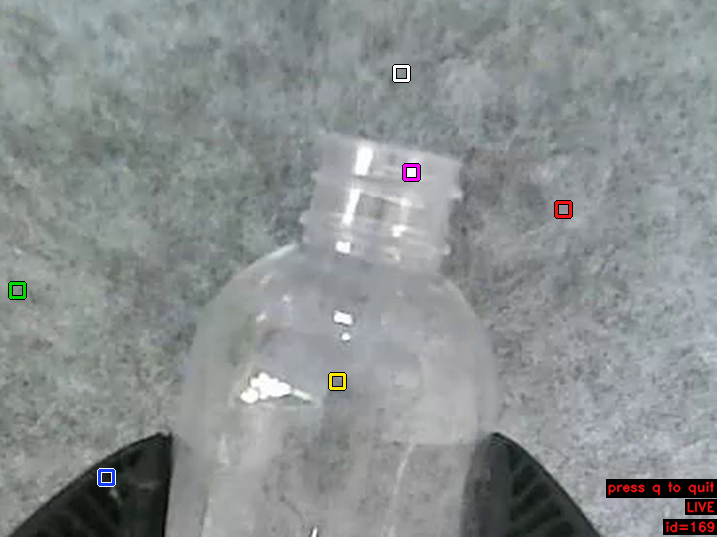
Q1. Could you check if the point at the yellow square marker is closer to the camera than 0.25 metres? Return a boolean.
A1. true

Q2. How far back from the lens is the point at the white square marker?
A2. 0.136 metres

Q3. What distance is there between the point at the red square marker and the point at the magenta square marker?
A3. 0.027 metres

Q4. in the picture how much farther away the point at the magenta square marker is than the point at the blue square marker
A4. 0.022 metres

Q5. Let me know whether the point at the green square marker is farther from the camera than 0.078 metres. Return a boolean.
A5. true

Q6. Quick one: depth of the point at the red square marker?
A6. 0.147 metres

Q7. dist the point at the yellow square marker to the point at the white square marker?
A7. 0.047 metres

